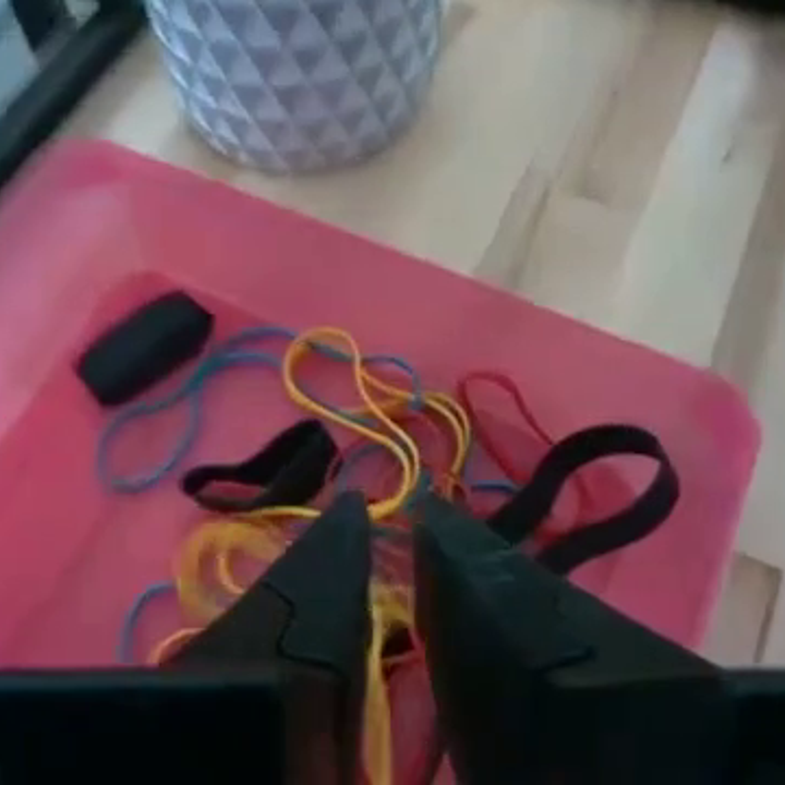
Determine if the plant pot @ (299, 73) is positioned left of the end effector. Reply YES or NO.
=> YES
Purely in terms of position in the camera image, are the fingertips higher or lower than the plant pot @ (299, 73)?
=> lower
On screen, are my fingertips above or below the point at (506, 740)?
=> above
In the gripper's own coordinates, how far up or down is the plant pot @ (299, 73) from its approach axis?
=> up: 0.082 m
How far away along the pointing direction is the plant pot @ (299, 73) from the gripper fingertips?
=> 0.202 m
